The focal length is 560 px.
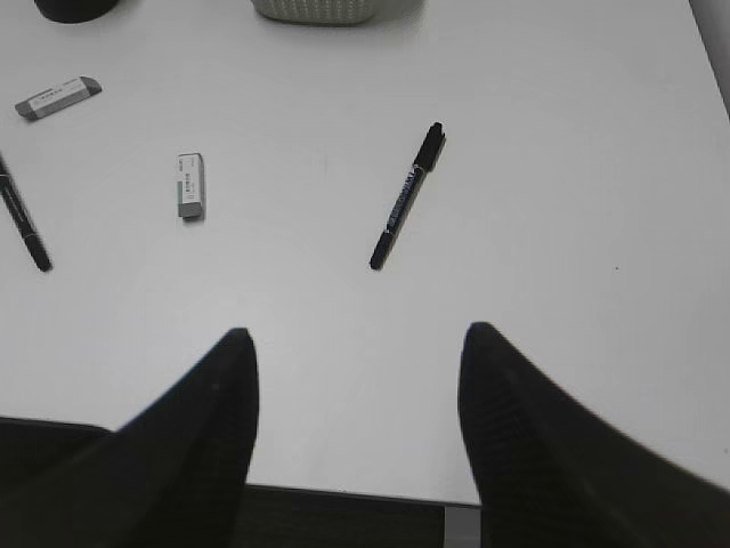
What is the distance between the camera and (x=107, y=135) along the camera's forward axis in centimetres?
43.8

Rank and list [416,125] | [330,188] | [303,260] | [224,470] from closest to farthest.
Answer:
1. [224,470]
2. [303,260]
3. [330,188]
4. [416,125]

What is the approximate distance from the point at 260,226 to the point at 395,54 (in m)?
0.205

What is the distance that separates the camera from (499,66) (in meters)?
0.480

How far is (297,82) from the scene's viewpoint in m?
0.470

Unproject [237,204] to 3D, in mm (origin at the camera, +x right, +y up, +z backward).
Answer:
(-94, 34, -405)

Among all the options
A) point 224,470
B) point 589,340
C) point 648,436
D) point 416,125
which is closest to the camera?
point 224,470

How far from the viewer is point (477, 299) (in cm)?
36.5

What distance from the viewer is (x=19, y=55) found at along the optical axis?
1.593 feet

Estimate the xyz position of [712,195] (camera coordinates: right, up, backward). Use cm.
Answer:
(25.0, 4.1, -41.0)

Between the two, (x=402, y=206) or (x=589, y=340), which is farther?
(x=402, y=206)

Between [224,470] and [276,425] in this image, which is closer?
[224,470]

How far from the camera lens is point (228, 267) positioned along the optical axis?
37.8cm

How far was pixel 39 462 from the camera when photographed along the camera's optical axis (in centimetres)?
31.4

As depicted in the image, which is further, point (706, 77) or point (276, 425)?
point (706, 77)

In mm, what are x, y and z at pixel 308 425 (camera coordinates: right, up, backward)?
(-34, -100, -324)

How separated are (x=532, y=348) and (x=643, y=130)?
0.703 ft

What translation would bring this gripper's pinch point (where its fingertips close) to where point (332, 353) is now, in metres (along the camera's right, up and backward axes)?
(-0.020, -0.037, -0.225)

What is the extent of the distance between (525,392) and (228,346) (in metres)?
0.054

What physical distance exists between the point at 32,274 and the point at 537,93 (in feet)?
1.315

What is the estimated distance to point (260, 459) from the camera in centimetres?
31.4

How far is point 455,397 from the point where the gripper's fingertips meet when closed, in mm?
226

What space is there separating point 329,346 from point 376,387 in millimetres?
39

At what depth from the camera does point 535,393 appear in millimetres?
90

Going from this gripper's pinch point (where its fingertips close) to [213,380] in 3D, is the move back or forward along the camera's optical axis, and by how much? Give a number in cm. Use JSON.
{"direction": "back", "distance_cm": 2.8}

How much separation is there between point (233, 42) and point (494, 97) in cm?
23.2

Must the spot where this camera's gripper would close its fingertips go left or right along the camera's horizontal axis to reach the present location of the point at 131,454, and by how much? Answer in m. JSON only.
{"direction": "left", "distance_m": 0.030}
